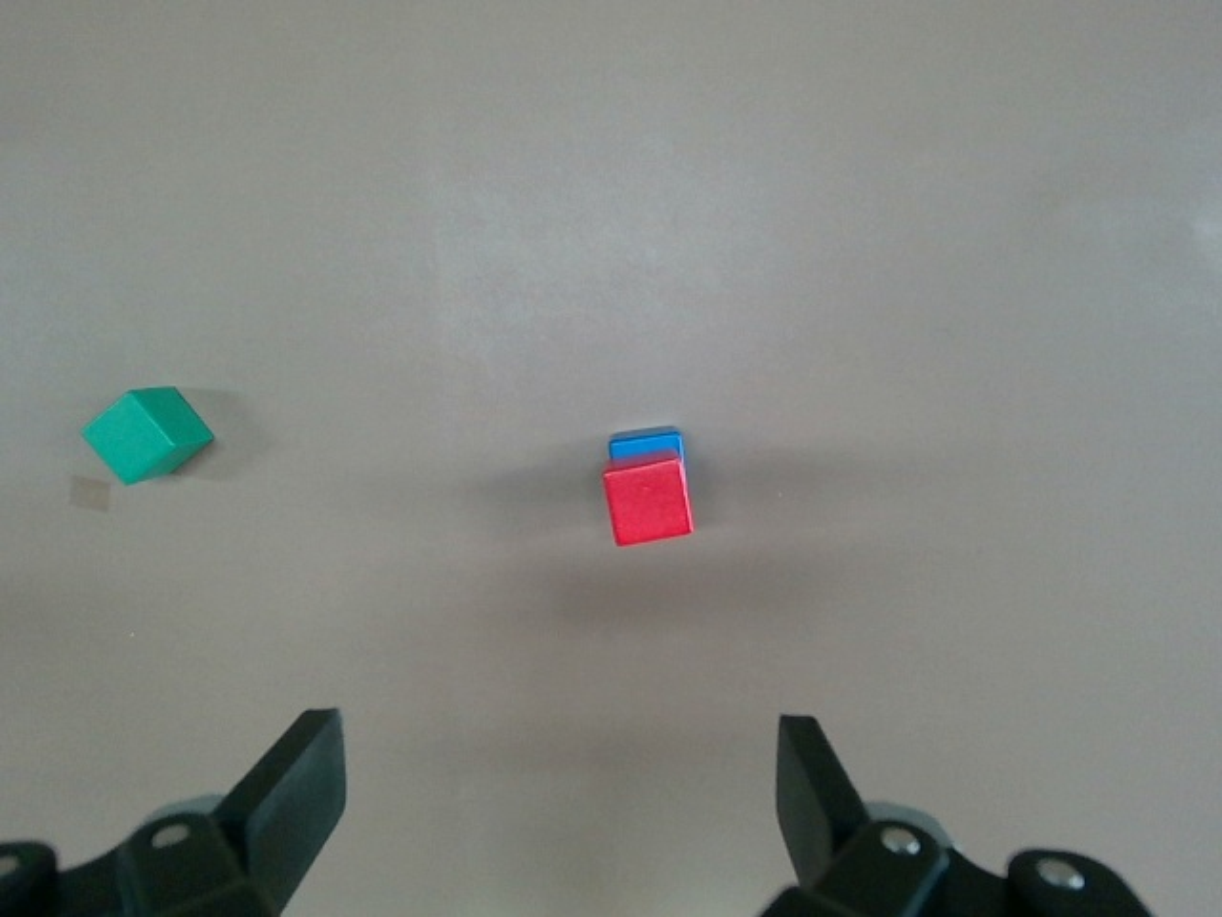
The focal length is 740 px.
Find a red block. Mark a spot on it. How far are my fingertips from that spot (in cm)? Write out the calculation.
Where the fingertips would meet: at (567, 730), depth: about 16.4 cm
Red block: at (646, 486), depth: about 45.8 cm
Forward = object depth - fingertip depth = 45.8 - 16.4 = 29.4 cm
Right of the fingertips: about 3.0 cm
Down from the fingertips: about -4.5 cm
Total distance = sqrt(forward^2 + right^2 + down^2) = sqrt(29.4^2 + 3.0^2 + (-4.5)^2) = 29.9 cm
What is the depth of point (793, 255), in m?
0.528
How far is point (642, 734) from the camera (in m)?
0.587
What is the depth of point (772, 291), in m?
0.532
